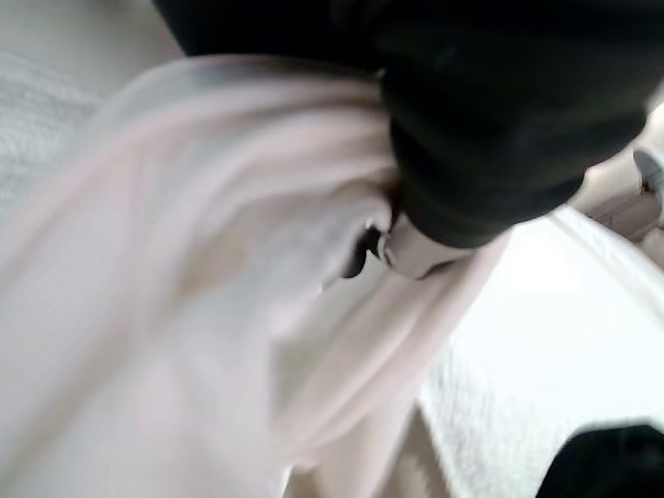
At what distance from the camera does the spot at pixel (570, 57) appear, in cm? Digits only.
4.5
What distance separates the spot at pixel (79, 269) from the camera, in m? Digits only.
0.111
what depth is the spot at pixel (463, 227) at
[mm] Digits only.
89
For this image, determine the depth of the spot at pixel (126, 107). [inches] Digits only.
3.7
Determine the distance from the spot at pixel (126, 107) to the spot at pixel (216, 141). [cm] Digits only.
2.6
